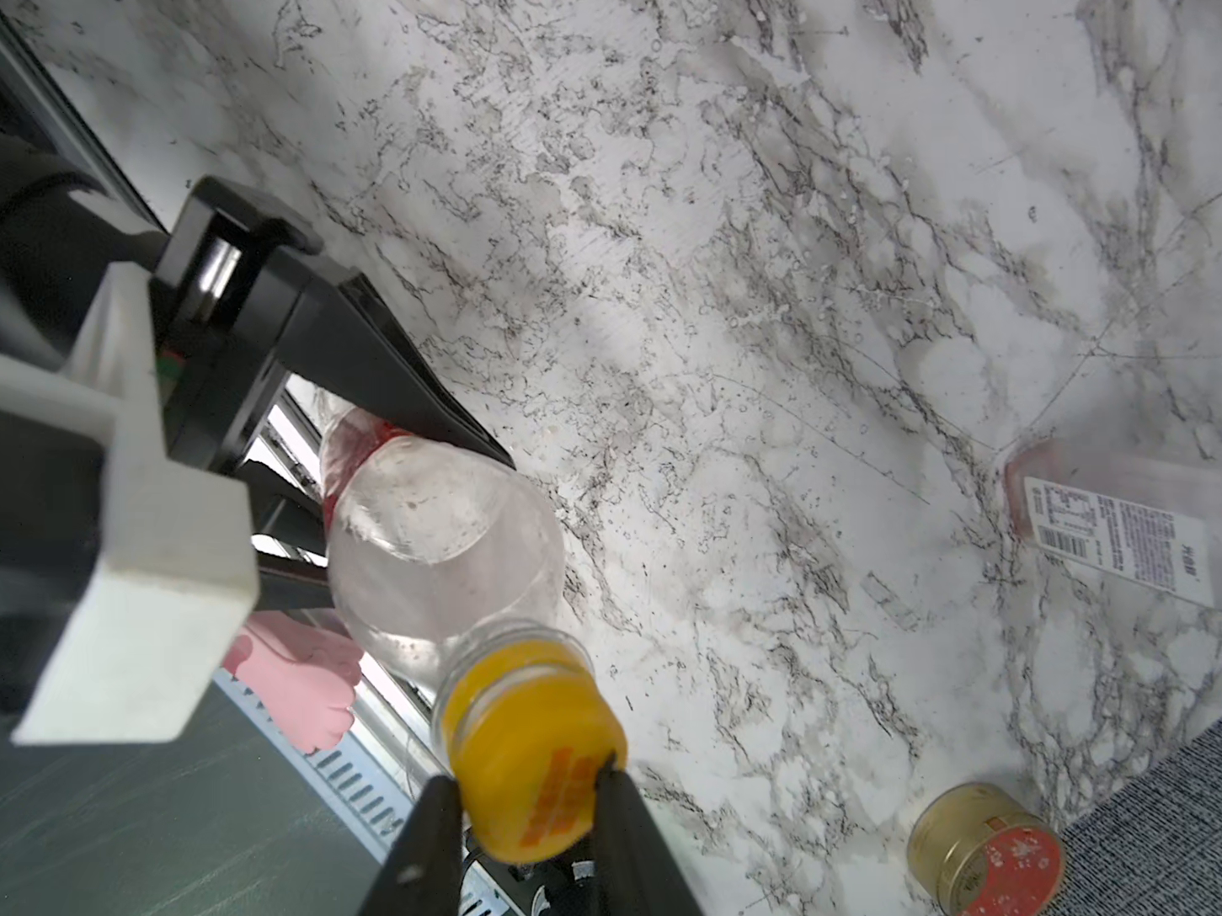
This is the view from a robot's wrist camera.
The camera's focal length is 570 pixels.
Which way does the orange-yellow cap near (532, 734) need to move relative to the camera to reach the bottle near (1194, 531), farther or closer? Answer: farther
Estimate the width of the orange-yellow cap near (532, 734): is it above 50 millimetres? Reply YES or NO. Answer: NO
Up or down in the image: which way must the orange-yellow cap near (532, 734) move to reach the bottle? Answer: up
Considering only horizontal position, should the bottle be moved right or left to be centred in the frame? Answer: left
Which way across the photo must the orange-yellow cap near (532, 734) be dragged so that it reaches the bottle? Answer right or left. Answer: right
